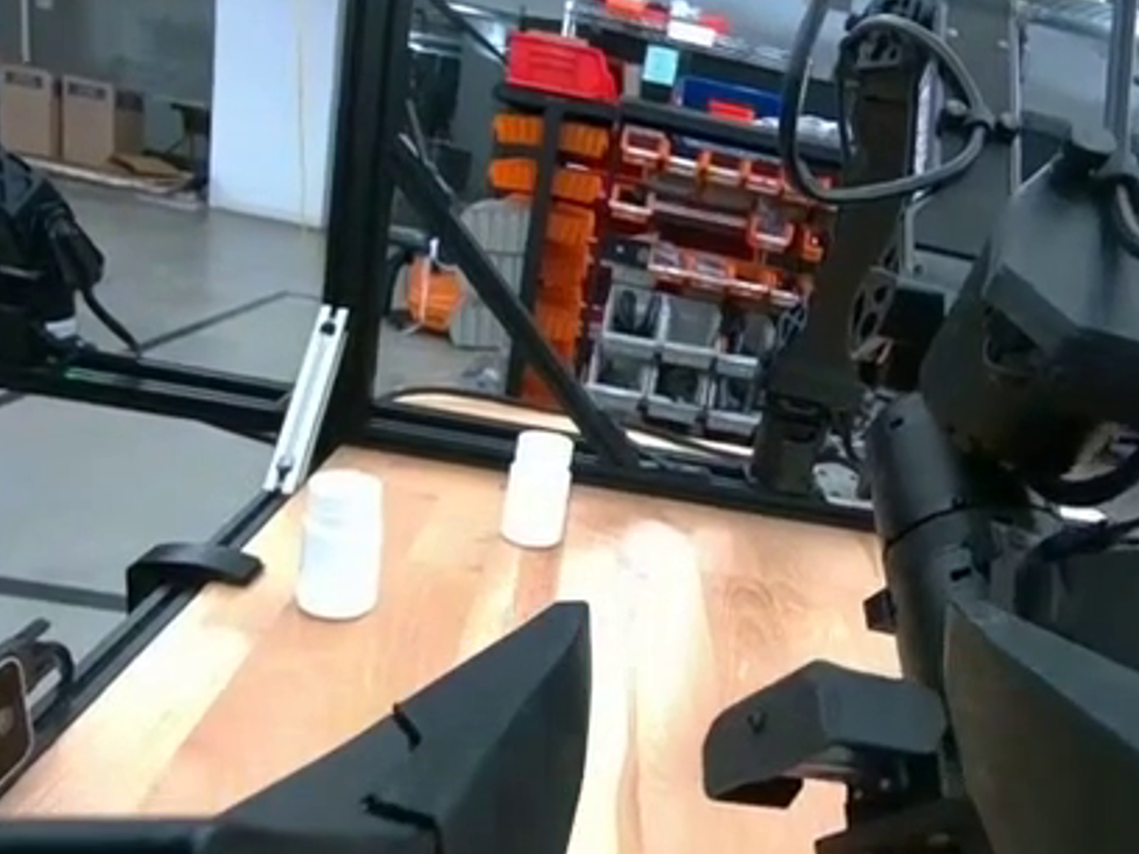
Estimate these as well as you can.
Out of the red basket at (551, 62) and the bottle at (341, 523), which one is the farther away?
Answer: the red basket
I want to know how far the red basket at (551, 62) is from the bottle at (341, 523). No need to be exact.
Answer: 2.3 m
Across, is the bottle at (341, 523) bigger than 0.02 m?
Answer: yes
